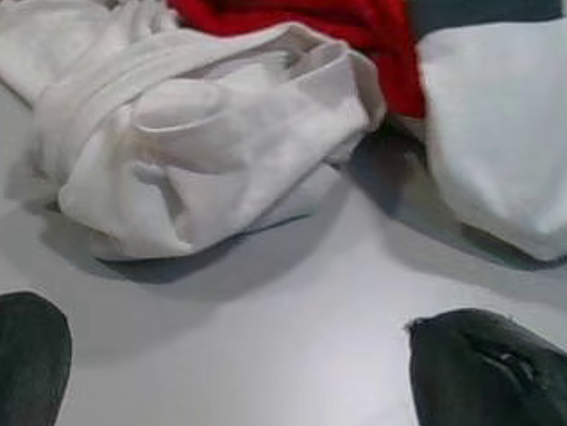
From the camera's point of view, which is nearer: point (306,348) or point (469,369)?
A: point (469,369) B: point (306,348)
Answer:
A
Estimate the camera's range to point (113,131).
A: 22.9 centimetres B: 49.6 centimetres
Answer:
A
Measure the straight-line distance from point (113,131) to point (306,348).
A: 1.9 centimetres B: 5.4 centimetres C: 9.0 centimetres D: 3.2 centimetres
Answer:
C
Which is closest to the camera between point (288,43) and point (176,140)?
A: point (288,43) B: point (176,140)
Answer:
B
